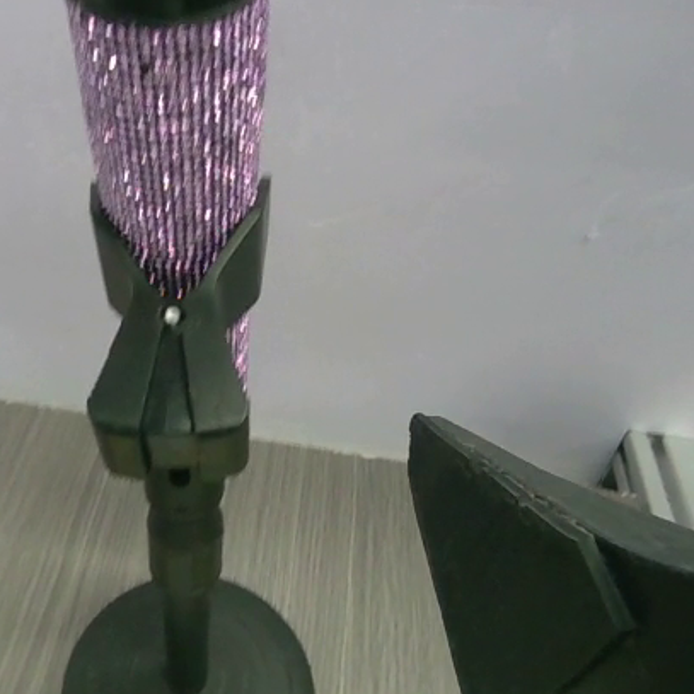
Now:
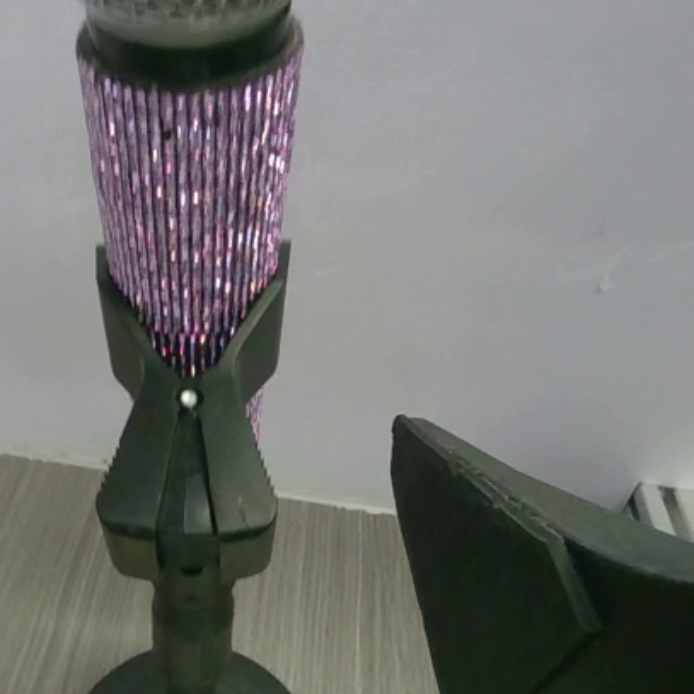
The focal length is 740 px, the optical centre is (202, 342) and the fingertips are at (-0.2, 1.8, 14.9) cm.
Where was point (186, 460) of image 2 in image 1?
[168, 370]
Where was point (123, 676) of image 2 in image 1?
[126, 602]
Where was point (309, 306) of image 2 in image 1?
[302, 256]
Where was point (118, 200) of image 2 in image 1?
[105, 132]
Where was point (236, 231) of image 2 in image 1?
[213, 160]
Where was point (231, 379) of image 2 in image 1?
[211, 300]
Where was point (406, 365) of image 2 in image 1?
[395, 315]
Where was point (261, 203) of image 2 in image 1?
[236, 134]
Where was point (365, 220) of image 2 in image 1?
[355, 171]
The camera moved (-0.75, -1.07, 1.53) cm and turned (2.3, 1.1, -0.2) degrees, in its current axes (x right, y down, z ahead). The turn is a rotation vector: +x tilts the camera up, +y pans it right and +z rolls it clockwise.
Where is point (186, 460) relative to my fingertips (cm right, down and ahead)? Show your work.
In image 1: (168, 370)
Lens distortion: small
Corrected for the turn = (168, 370) rotated by (-2.3, -1.1, 0.2) degrees = (154, 400)
Parallax in y = 400 - 460 = -60 px
Pixels from centre = 400 - 342 = 58 px
Depth = (focal length * move down - pixels from centre * move ahead) / parallax = (740 * (-1.07) - 58 * 1.53) / (-60) = (-791.8 - 88.74) / (-60) = -880.54 / (-60) = 14.7 cm
Right of the camera = (x - centre x) * depth / focal length = (186 - 202) * 14.7 / 740 = -0.3 cm
Down from the camera = (y - centre y) * depth / focal length = (460 - 342) * 14.7 / 740 = 2.3 cm
Offset = (right, down, depth) - fingertips = (-0.3, 2.3, 14.7) - (-0.2, 1.8, 14.9) = (-0.1, 0.5, -0.2) cm
Between the fingers? yes
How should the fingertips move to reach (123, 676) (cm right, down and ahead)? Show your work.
In image 1: (126, 602)
Lens distortion: small
Corrected for the turn = (126, 602) rotated by (-2.3, -1.1, 0.2) degrees = (109, 636)
Parallax in y = 636 - 676 = -40 px
Pixels from centre = 636 - 342 = 294 px
Depth = (focal length * move down - pixels from centre * move ahead) / parallax = (740 * (-1.07) - 294 * 1.53) / (-40) = (-791.8 - 449.82) / (-40) = -1241.62 / (-40) = 31.0 cm
Right of the camera = (x - centre x) * depth / focal length = (123 - 202) * 31.0 / 740 = -3.3 cm
Down from the camera = (y - centre y) * depth / focal length = (676 - 342) * 31.0 / 740 = 14.0 cm
Offset = (right, down, depth) - fingertips = (-3.3, 14.0, 31.0) - (-0.2, 1.8, 14.9) = (-3.1, 12.2, 16.1) cm
Between the fingers? no
